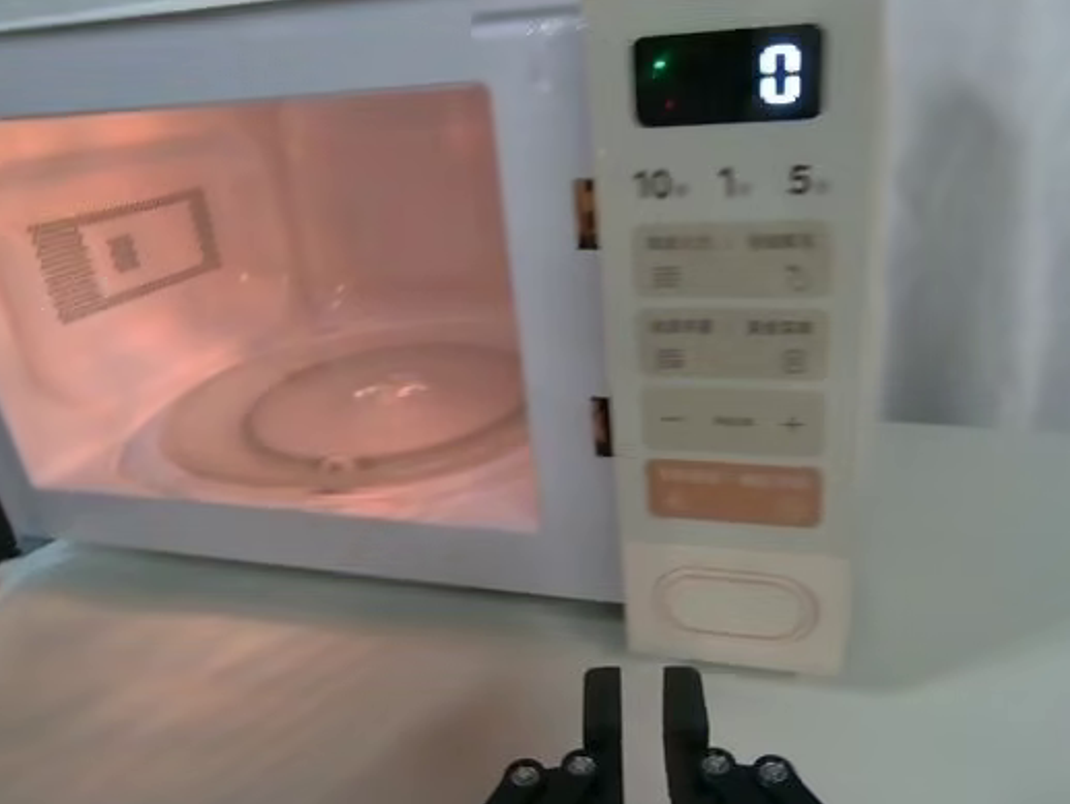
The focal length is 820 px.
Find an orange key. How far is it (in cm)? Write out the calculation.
Pixel: (732, 495)
Opposite edges: (648, 485), (823, 499)
Span in the image = sqrt((823 - 648)**2 + (499 - 485)**2) = 176 px
True span ~ 5.8 cm
Depth = focal length * true span / span in the image = 820 * 5.8 / 176 = 27.0 cm
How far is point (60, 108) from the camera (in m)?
0.279
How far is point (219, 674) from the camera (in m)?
0.338
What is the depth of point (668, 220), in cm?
24.1
